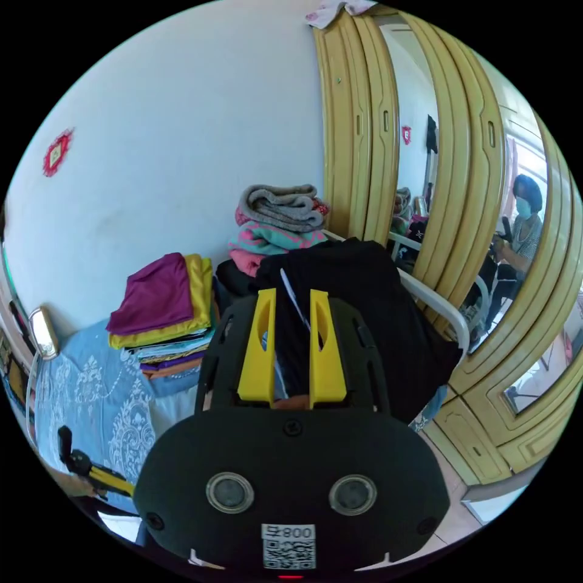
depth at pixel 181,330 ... 24.8 centimeters
